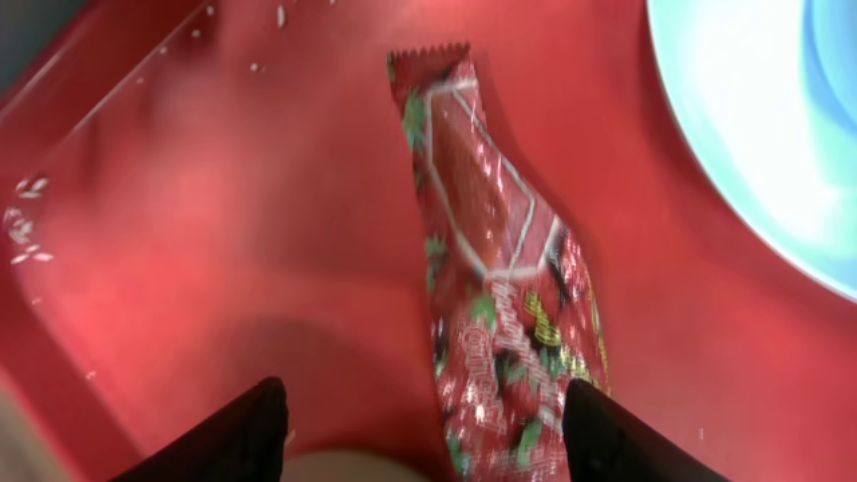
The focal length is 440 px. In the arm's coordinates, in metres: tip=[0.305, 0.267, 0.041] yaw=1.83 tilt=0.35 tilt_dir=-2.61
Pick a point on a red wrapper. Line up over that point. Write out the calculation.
Red wrapper: pixel (518, 342)
Spot straight below the gripper: (438, 334)
Gap right in the image ≈ 0.026 m
Gap up in the image ≈ -0.001 m
Image right, in the arm's axes = (cos(yaw), sin(yaw)) = (cos(1.83), sin(1.83)) = (-0.256, 0.967)
Image up, in the arm's axes = (-sin(yaw), cos(yaw)) = (-0.967, -0.256)
Move = gap right × image right + gap up × image up = 0.026 × (-0.256, 0.967) + (-0.001) × (-0.967, -0.256) = (-0.006, 0.025) m
Target = tip + move = (0.305, 0.267) + (-0.006, 0.025) = (0.299, 0.292) m
Distance to move = √((-0.006)² + 0.025²) = 0.026 m
Already lined up (within 0.02 m)? 0.026 ≥ 0.02, so no
